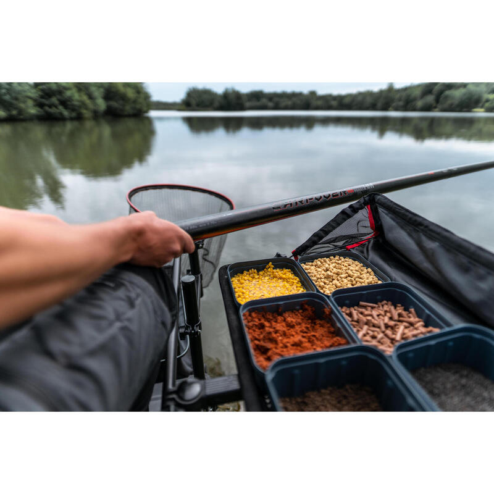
**Question:** Find the depth of the small plastic tub located at 341,375.
**Answer:** about 29.9 centimeters

